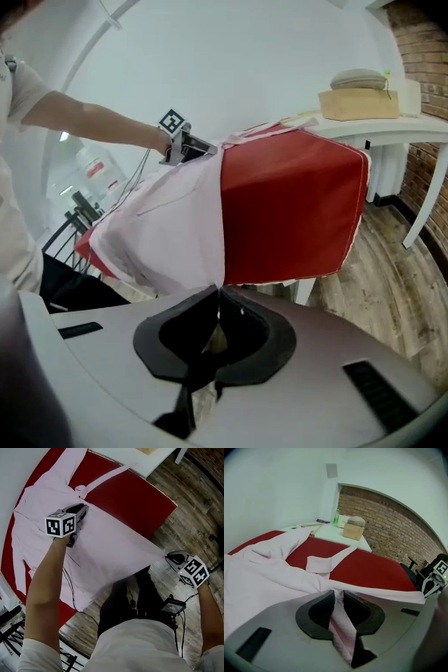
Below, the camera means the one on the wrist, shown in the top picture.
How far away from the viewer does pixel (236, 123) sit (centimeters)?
70.6 centimeters.
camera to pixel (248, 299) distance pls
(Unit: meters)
0.085 meters.
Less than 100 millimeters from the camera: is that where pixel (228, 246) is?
No.
